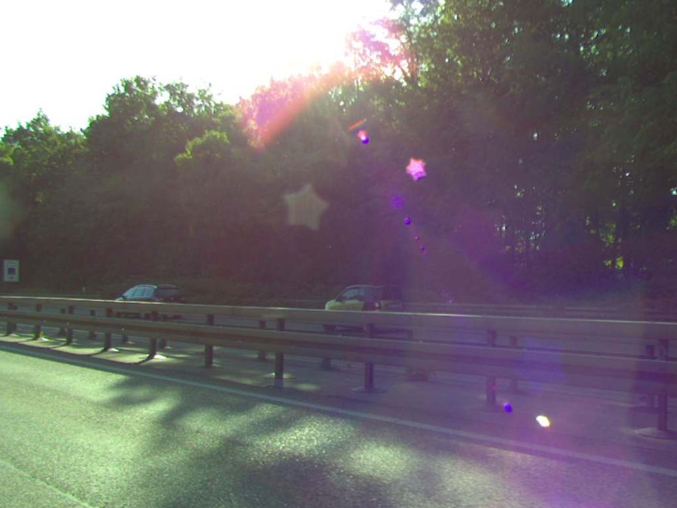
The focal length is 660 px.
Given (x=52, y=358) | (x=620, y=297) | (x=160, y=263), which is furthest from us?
(x=160, y=263)

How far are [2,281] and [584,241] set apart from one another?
2176 inches

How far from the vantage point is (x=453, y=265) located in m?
31.2

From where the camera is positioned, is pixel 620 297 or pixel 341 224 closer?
pixel 620 297

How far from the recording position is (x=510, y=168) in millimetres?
25166

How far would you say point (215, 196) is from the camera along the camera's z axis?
123ft

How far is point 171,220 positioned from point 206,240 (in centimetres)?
1027

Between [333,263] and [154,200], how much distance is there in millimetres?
20304

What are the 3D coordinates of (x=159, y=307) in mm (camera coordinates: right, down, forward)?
(-3301, 999, 13065)

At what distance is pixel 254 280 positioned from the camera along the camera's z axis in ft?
129

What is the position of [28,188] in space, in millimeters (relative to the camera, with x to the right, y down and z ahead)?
(-26291, -5445, 61772)

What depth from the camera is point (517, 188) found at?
979 inches

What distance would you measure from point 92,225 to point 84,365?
136 ft

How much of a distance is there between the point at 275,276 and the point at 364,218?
8153 millimetres

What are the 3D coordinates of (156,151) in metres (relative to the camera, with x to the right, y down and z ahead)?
(-15.52, -8.66, 60.78)

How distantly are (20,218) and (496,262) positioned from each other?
5534cm

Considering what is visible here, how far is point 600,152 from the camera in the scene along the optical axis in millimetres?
20003

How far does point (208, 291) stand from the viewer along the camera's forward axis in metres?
38.5

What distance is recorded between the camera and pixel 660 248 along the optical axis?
23.7m

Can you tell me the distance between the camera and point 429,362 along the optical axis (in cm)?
758

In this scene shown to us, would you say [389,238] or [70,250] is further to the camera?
[70,250]

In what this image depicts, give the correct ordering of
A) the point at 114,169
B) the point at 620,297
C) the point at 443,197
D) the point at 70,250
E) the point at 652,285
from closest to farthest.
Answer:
the point at 652,285, the point at 620,297, the point at 443,197, the point at 70,250, the point at 114,169
